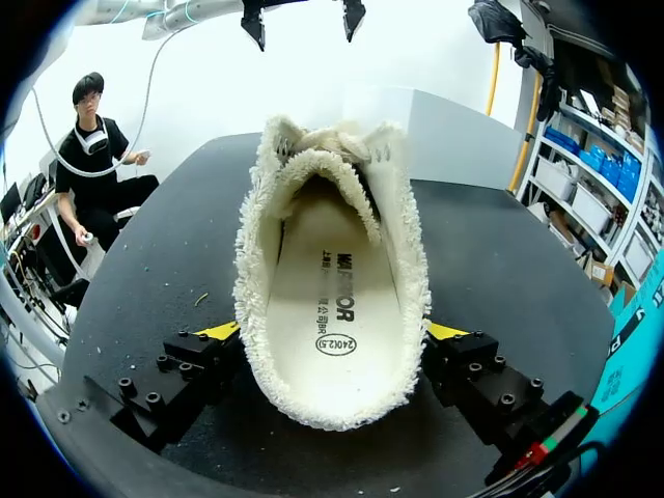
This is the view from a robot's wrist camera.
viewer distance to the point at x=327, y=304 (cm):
10.1
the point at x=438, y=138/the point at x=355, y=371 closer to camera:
point at x=355, y=371
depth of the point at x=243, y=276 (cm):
7.8
